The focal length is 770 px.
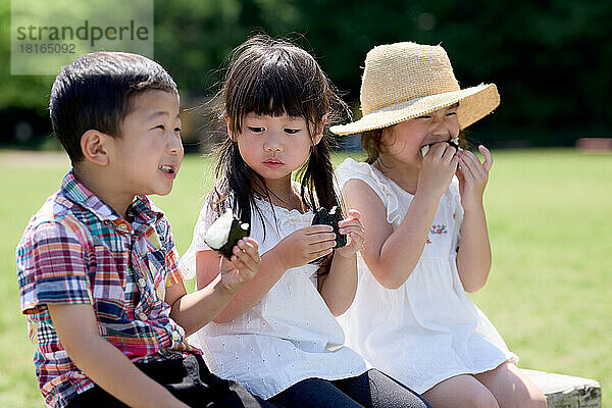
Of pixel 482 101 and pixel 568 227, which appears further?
pixel 568 227

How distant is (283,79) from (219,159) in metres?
0.45

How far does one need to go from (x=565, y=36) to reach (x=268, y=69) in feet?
131

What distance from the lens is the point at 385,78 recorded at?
349 centimetres

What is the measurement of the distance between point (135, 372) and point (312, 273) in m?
1.02

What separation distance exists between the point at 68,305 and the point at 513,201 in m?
13.4

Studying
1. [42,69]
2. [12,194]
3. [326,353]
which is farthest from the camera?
[42,69]

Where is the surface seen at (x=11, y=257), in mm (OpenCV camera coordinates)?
(-3669, 668, 9570)

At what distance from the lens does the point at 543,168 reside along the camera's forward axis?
2147 centimetres

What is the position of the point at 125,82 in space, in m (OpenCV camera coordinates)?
(-0.53, -0.36, 2.24)

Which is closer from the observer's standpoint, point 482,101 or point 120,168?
point 120,168

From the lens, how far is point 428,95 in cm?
340

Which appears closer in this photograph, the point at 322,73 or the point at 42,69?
the point at 322,73

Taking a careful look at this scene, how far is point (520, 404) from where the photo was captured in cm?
307

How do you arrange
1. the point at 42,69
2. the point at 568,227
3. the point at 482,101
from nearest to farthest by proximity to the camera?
1. the point at 482,101
2. the point at 568,227
3. the point at 42,69

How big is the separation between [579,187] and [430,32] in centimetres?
2550

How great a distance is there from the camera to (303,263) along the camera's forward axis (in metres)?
2.62

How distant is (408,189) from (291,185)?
2.14ft

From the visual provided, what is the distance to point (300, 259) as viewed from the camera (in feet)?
8.54

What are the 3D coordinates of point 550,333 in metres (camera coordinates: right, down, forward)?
(1.99, 1.05, 6.24)

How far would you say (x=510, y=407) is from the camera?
3080 millimetres

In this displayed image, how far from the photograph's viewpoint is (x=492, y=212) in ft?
43.6

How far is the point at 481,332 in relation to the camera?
136 inches
